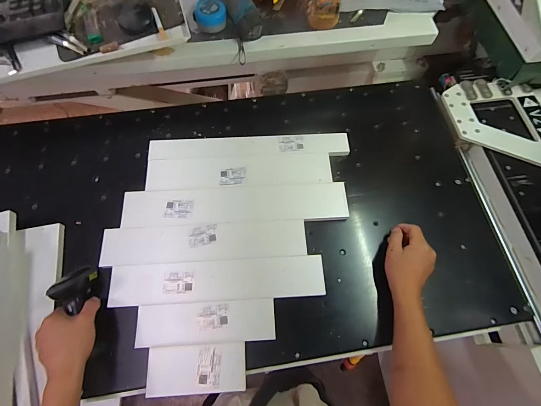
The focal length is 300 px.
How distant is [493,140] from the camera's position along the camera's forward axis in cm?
71.1

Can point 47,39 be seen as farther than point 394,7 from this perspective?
No

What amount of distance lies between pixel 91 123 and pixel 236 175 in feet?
1.259

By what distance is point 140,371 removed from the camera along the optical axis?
0.513 meters

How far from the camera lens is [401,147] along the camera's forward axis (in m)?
0.722

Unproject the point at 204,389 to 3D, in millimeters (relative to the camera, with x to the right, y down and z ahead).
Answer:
(-110, 310, 503)

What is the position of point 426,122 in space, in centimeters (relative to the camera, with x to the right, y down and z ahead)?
(38.3, -19.6, 74.0)

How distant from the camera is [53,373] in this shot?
43.5 centimetres

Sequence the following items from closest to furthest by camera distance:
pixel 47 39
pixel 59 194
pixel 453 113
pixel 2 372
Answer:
pixel 2 372 < pixel 47 39 < pixel 59 194 < pixel 453 113

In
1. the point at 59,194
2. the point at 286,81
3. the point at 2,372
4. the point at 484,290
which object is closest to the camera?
the point at 2,372

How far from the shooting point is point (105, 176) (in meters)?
0.679

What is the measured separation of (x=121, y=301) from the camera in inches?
21.89

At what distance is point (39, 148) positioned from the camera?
0.696 m

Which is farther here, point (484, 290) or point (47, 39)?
point (484, 290)

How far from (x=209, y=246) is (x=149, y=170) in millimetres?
226

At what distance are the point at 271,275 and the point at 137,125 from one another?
484 mm

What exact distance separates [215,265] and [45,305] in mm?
324

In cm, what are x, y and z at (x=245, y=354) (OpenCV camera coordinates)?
(-4.5, 27.0, 53.7)

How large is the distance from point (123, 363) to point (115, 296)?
0.379 ft

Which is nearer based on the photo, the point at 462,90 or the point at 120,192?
the point at 120,192

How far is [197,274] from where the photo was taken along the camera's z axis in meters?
0.578

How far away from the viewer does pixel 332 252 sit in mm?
614

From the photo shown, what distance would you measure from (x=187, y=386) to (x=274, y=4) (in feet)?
2.503
